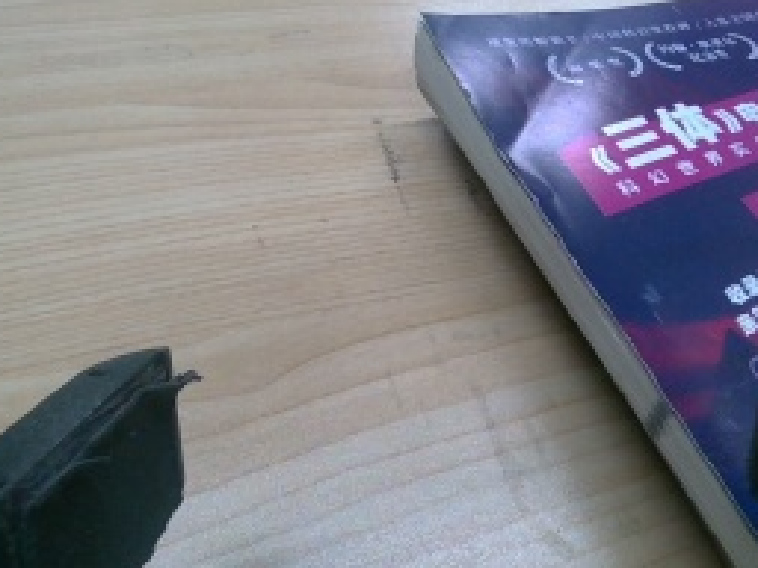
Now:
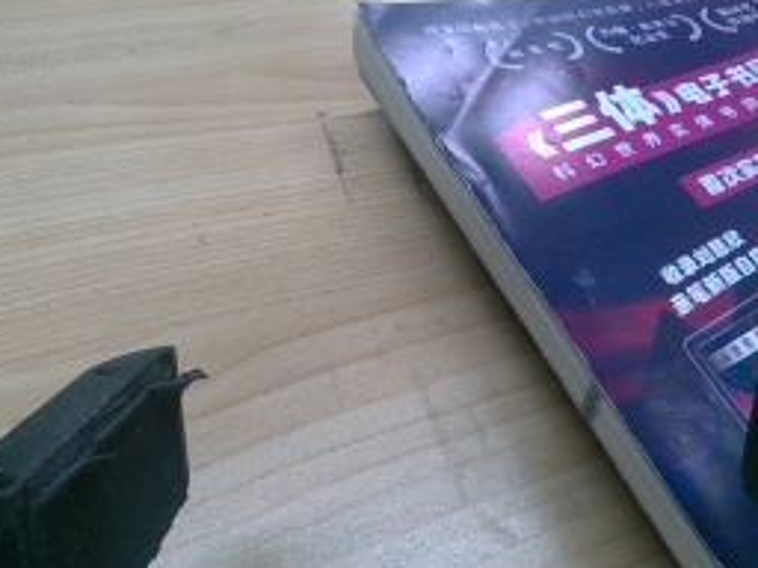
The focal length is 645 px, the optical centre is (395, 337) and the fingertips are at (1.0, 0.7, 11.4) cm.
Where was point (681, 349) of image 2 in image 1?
[747, 369]
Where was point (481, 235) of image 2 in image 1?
[543, 247]
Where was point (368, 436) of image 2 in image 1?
[426, 444]
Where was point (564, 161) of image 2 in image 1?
[627, 177]
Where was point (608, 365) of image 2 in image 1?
[677, 382]
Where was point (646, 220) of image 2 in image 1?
[711, 239]
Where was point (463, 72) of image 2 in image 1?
[525, 85]
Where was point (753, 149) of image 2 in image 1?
out of view
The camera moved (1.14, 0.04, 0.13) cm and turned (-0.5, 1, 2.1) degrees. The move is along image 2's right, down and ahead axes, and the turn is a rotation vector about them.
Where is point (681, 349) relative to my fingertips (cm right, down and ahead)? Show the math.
Match in image 1: (747, 369)
Lens distortion: small
Corrected for the turn = (747, 369) rotated by (0.5, -1, -2.1) degrees = (733, 351)
Disparity in x = 733 − 681 = 52 px
Pixels from centre = 733 − 395 = 338 px
Depth = (focal length × move right − pixels from centre × move ahead) ÷ disparity = (645 × 1.14 − 338 × 0.13) ÷ 52 = (735.3 − 43.94) ÷ 52 = 691.36 ÷ 52 = 13.3 cm
Right of the camera = (x − centre x) × depth ÷ focal length = (681 − 395) × 13.3 ÷ 645 = 5.9 cm
Down from the camera = (y − centre y) × depth ÷ focal length = (349 − 337) × 13.3 ÷ 645 = 0.2 cm
From the fingertips = (right, down, depth) − fingertips = (5.9, 0.2, 13.3) − (1.0, 0.7, 11.4) = (4.9, -0.5, 1.9) cm
Between the fingers? no
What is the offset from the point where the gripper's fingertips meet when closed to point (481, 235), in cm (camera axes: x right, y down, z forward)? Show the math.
Match in image 1: (543, 247)
Lens distortion: small
Corrected for the turn = (543, 247) rotated by (0.5, -1, -2.1) degrees = (528, 236)
Disparity in x = 528 − 481 = 47 px
Pixels from centre = 528 − 395 = 133 px
Depth = (focal length × move right − pixels from centre × move ahead) ÷ disparity = (645 × 1.14 − 133 × 0.13) ÷ 47 = (735.3 − 17.29) ÷ 47 = 718.01 ÷ 47 = 15.3 cm
Right of the camera = (x − centre x) × depth ÷ focal length = (481 − 395) × 15.3 ÷ 645 = 2.0 cm
Down from the camera = (y − centre y) × depth ÷ focal length = (235 − 337) × 15.3 ÷ 645 = -2.4 cm
From the fingertips = (right, down, depth) − fingertips = (2.0, -2.4, 15.3) − (1.0, 0.7, 11.4) = (1.0, -3.1, 3.9) cm
Between the fingers? no
